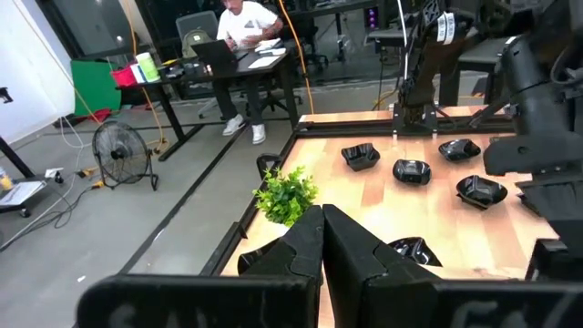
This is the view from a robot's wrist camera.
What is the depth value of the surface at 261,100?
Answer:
About 9.2 feet
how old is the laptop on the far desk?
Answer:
Can't tell the laptop's age from a photo.
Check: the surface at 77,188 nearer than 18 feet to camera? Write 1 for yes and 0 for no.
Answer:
1
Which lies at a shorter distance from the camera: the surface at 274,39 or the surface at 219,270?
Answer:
The surface at 219,270
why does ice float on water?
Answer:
Water expands as it freezes, so ice is less dense than liquid water.
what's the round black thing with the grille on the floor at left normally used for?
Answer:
blowing air to cool a space
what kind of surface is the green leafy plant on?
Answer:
a light wood tabletop
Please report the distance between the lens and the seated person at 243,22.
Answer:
About 7.9 feet
